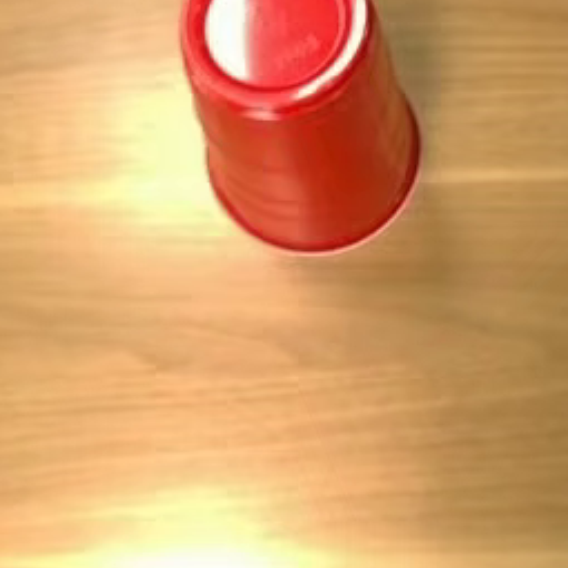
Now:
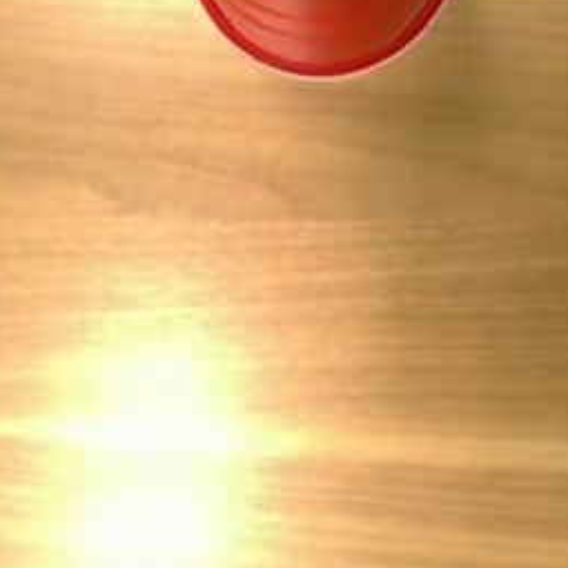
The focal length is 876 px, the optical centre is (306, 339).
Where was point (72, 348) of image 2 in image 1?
[114, 490]
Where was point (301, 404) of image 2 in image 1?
[316, 530]
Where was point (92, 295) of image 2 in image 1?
[132, 443]
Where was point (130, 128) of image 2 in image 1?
[163, 303]
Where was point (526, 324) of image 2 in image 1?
[507, 447]
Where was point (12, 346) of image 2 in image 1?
[63, 491]
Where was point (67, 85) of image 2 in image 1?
[113, 272]
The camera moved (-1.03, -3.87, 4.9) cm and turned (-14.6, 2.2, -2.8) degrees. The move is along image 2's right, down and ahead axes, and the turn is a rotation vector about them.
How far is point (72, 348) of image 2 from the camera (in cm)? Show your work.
In image 1: (114, 490)
Lens distortion: small
With the camera's turn undone = (114, 490) rotated by (14.6, -2.2, 2.8) degrees = (79, 255)
Shift in y = 255 − 348 = -93 px
Pixels from centre = 255 − 339 = -84 px
Depth = (focal length × move down − pixels from centre × move ahead) / shift = (876 × (-3.87) − (-84) × 4.9) / (-93) = (-3390.12 − (-411.6)) / (-93) = -2978.52 / (-93) = 32.0 cm
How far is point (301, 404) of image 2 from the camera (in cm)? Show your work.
In image 1: (316, 530)
Lens distortion: small
With the camera's turn undone = (316, 530) rotated by (14.6, -2.2, 2.8) degrees = (279, 303)
Shift in y = 303 − 404 = -101 px
Pixels from centre = 303 − 339 = -36 px
Depth = (focal length × move down − pixels from centre × move ahead) / shift = (876 × (-3.87) − (-36) × 4.9) / (-101) = (-3390.12 − (-176.4)) / (-101) = -3213.72 / (-101) = 31.8 cm
